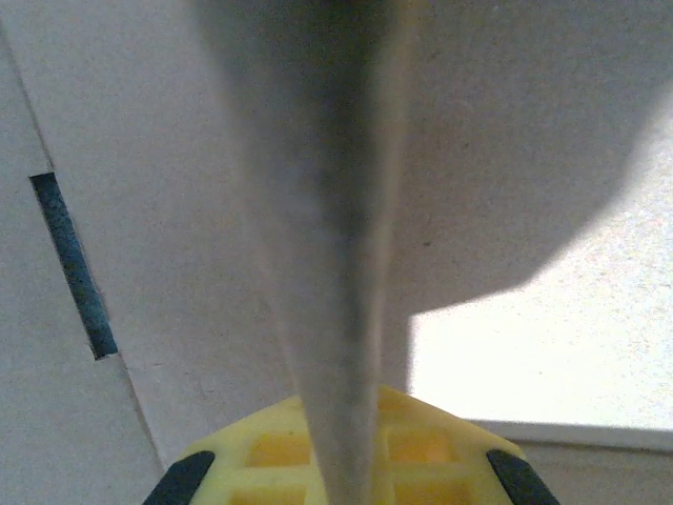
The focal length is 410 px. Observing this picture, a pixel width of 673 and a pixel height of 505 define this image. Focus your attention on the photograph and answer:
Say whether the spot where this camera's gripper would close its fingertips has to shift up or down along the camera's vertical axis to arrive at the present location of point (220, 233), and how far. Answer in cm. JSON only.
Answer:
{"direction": "up", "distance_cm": 4.1}

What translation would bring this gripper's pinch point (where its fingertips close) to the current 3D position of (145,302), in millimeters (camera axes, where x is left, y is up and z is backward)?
(61, 20, -33)

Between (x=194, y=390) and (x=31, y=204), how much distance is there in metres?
0.073

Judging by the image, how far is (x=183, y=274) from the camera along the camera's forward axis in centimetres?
12.7

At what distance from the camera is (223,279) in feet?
0.425

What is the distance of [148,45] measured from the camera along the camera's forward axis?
0.116 metres

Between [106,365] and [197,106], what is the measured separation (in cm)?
8.3

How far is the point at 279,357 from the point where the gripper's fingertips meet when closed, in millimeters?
47

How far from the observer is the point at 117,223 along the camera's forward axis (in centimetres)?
12.3

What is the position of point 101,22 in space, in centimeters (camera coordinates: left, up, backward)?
(6.7, 6.5, -11.5)

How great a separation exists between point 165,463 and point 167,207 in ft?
0.272

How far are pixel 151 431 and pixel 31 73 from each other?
0.113 metres

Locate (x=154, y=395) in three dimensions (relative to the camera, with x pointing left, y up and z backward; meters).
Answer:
(0.059, -0.045, -0.130)

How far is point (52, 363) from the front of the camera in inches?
4.84

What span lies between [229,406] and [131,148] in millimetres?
86

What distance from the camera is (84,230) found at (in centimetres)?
12.2

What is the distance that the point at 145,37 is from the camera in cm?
11.5

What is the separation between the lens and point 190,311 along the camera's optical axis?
128 mm

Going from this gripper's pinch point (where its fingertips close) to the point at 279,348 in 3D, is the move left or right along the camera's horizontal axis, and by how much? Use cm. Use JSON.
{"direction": "left", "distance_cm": 2.2}

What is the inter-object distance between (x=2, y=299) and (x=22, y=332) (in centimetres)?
1.1

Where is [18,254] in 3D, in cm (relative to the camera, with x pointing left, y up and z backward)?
(9.4, 0.0, -11.8)

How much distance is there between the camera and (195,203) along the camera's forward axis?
0.413 feet
